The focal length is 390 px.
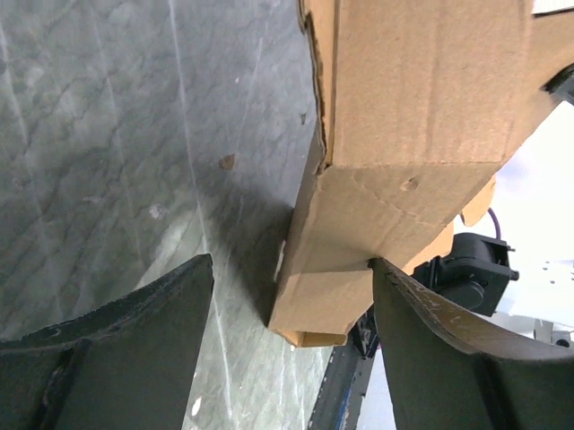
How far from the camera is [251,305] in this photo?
0.231 meters

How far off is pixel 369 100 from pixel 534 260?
411mm

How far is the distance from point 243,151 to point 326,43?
14.5 cm

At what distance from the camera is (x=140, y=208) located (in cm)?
15.7

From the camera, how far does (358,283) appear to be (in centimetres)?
16.7

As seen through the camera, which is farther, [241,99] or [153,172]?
[241,99]

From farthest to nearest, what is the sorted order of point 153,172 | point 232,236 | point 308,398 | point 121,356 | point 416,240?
point 308,398 > point 232,236 > point 153,172 > point 416,240 > point 121,356

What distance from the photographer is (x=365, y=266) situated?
0.501 feet

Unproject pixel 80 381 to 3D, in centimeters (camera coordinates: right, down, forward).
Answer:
(-3.4, 2.7, 6.5)

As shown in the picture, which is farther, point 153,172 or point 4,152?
point 153,172

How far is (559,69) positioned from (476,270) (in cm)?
25.8

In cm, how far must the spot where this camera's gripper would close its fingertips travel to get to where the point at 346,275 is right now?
2.7

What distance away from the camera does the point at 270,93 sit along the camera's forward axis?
10.07 inches

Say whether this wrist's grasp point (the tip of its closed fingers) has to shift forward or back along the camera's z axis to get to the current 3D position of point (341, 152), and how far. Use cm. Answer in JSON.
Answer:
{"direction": "back", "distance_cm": 5.4}

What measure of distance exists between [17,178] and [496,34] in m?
0.133

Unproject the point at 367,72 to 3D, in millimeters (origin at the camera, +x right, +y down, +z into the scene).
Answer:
(18, -33, 88)

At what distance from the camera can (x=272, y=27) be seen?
262 mm

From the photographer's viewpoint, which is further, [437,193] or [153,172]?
[153,172]

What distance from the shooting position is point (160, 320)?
99 millimetres

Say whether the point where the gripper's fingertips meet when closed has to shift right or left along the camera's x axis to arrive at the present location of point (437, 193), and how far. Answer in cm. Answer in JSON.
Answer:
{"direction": "right", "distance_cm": 4.0}

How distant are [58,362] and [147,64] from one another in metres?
0.134

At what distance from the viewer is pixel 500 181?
0.651m

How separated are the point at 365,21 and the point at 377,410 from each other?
1.569 feet

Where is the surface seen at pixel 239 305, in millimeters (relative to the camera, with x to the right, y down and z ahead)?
(-27, 51, 219)

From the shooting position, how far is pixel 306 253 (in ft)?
0.478

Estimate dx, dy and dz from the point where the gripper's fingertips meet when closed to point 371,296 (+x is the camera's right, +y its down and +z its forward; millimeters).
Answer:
(38, 20, 31)

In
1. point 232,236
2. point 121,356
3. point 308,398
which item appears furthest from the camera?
point 308,398
